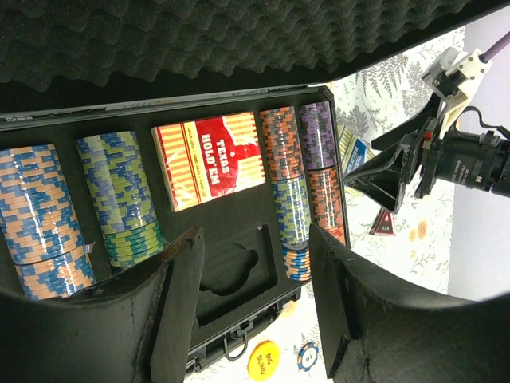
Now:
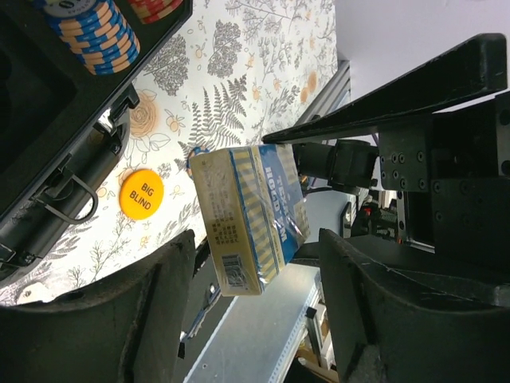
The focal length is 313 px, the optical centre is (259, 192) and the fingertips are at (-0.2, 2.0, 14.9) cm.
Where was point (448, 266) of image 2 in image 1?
out of view
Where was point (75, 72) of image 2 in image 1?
[280, 273]
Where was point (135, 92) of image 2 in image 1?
[299, 293]
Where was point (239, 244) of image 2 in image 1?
out of view
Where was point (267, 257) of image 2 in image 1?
out of view
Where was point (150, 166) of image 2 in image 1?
[277, 342]
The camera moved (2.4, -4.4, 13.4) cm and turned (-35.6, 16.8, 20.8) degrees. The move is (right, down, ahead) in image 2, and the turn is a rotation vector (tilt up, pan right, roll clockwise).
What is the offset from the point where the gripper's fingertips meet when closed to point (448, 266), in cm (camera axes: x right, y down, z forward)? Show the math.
Match in image 1: out of view, so can't triangulate
Depth ≈ 13.6 cm
Right of the camera = (x - centre x) * depth / focal length = (448 - 259) * 13.6 / 313 = 8.2 cm
Down from the camera = (y - centre y) * depth / focal length = (266 - 192) * 13.6 / 313 = 3.2 cm
From the fingertips = (right, down, depth) - fingertips = (8.2, 3.2, 13.6) - (-0.2, 2.0, 14.9) = (8.4, 1.2, -1.3) cm
Between the fingers? no
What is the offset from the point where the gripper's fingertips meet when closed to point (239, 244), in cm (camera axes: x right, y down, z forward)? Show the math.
Match in image 1: out of view, so can't triangulate
Depth ≈ 13.3 cm
Right of the camera = (x - centre x) * depth / focal length = (239 - 259) * 13.3 / 313 = -0.8 cm
Down from the camera = (y - centre y) * depth / focal length = (244 - 192) * 13.3 / 313 = 2.2 cm
From the fingertips = (right, down, depth) - fingertips = (-0.8, 2.2, 13.3) - (-0.2, 2.0, 14.9) = (-0.6, 0.2, -1.6) cm
Between the fingers? maybe
